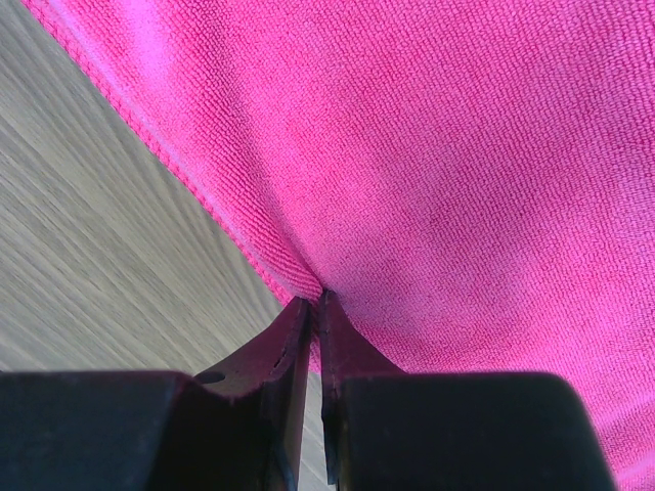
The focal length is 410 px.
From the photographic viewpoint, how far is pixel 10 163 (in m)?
0.14

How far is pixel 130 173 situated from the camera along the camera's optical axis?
0.14m

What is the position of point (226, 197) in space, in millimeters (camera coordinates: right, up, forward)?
(-32, 16, 125)

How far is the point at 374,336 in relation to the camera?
149mm

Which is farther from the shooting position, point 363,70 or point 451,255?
point 451,255

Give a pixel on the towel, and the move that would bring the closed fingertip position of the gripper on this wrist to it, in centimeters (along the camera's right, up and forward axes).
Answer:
[440, 153], offset (3.5, 4.5, -4.0)

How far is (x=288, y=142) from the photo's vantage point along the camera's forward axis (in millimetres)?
116

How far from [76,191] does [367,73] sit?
114mm

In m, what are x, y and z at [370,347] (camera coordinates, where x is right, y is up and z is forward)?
(0.009, -0.022, 0.092)

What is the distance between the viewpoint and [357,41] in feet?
0.32

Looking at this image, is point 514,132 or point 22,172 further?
point 22,172

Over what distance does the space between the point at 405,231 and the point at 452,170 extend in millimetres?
23

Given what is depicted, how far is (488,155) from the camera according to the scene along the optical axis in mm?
108

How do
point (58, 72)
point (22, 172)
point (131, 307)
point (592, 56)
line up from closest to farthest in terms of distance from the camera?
point (592, 56) → point (58, 72) → point (22, 172) → point (131, 307)

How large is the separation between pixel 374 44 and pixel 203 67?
4.5 cm

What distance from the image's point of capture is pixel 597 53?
91mm

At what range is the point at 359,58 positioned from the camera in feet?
0.33

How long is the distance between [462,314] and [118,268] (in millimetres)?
134
